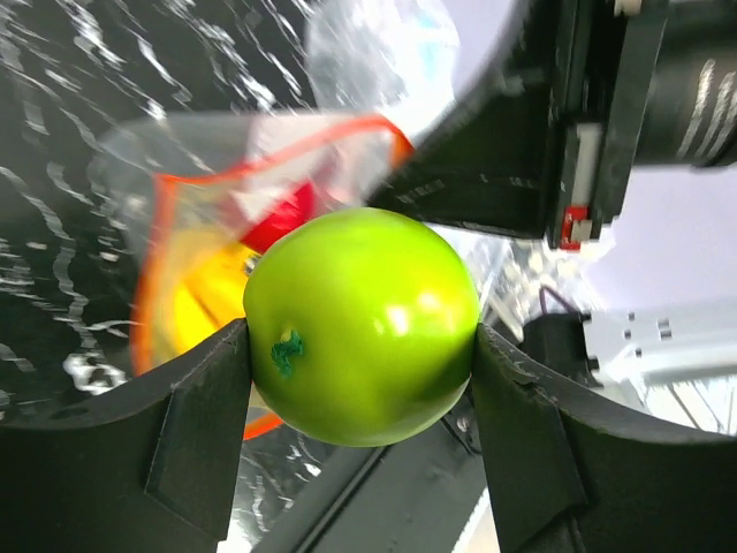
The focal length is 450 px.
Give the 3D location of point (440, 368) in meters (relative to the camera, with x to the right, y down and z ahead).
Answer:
(0.019, 0.024, 0.125)

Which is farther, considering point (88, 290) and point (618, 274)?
point (618, 274)

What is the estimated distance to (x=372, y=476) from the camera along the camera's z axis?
427mm

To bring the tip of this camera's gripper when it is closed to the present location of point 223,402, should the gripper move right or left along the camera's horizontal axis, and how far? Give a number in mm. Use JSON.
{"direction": "left", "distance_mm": 35}

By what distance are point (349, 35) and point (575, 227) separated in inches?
16.33

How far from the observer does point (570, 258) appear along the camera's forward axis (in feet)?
2.198

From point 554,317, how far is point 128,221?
1.340 feet

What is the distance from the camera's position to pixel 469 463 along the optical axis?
492mm

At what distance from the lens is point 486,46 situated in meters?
0.651

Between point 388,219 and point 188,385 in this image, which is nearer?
point 188,385

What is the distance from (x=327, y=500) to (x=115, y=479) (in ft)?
1.224

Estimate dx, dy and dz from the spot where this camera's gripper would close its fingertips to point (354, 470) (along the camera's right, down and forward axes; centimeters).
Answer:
(-1.3, 16.0, 27.2)

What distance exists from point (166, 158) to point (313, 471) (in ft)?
1.051

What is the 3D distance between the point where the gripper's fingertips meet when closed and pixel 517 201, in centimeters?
8.9

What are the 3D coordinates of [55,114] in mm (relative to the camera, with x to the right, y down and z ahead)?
(-269, -142, 379)

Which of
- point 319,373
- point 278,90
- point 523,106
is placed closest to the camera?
point 319,373

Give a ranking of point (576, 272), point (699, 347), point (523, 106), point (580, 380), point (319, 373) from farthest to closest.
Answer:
1. point (576, 272)
2. point (580, 380)
3. point (699, 347)
4. point (523, 106)
5. point (319, 373)

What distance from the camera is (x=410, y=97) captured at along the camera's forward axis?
53.1 cm

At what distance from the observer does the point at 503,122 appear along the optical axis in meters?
0.170

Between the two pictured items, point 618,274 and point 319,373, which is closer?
point 319,373

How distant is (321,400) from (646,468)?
3.21 inches

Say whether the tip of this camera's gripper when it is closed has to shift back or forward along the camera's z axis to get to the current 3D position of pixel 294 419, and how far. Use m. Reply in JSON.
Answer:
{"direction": "back", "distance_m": 0.019}

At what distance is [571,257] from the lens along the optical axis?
0.668 meters

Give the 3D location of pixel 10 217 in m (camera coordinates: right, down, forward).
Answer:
(-0.272, -0.048, 0.336)

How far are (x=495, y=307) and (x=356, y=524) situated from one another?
1.035 ft

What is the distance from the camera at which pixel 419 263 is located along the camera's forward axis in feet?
0.417

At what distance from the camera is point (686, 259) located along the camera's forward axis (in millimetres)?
637
